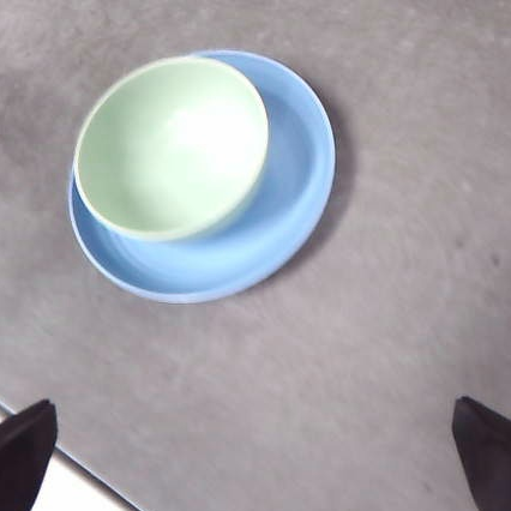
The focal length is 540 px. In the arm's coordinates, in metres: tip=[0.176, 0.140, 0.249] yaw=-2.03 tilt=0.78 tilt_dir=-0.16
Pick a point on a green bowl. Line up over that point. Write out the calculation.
Green bowl: pixel (174, 146)
Where the gripper would land: (356, 468)
Error right in the picture ≈ -0.122 m
Error up in the picture ≈ 0.231 m
Picture right, in the arm's axes = (cos(yaw), sin(yaw)) = (cos(-2.03), sin(-2.03)) = (-0.443, -0.896)
Picture up, in the arm's axes = (-sin(yaw), cos(yaw)) = (0.896, -0.443)
Move = error right × picture right + error up × picture up = -0.122 × (-0.443, -0.896) + 0.231 × (0.896, -0.443) = (0.261, 0.007) m
Goal = tip + move = (0.176, 0.140) + (0.261, 0.007) = (0.437, 0.147) m
Length of the move = √(0.261² + 0.007²) = 0.261 m
Lined up before moving (within 0.02 m)? 0.261 ≥ 0.02, so no
